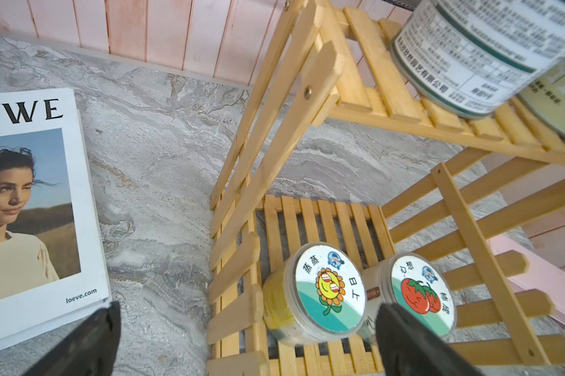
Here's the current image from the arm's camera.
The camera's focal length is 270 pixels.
1. How far do I need to slide sideways to line up with the white-label can located at (x=511, y=11)?
Estimate: 11.5 cm to the right.
2. Would the hand remain short of the white-label can located at (x=511, y=11) following a 10 cm forward move along its axis? Reply YES or NO.
NO
